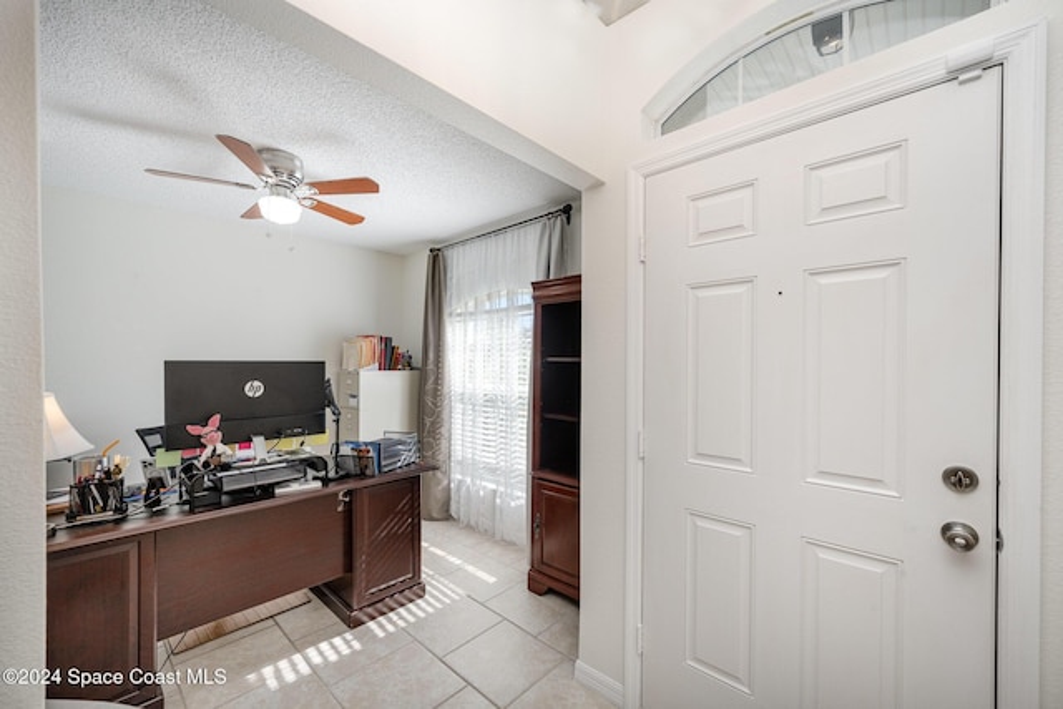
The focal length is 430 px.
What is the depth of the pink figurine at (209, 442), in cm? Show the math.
Edges: (214, 413), (229, 461)
Real size ≈ 22.2 cm
Size in the image = √((229 − 214)² + (461 − 413)²) = 50 px
Depth = focal length × real size ÷ size in the image = 430 × 22.2 ÷ 50 = 190.9 cm
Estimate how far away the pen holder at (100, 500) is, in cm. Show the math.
Edges: (68, 502), (126, 502)
Real size ≈ 22.5 cm
Size in the image = 126 − 68 = 58 px
Depth = focal length × real size ÷ size in the image = 430 × 22.5 ÷ 58 = 166.8 cm
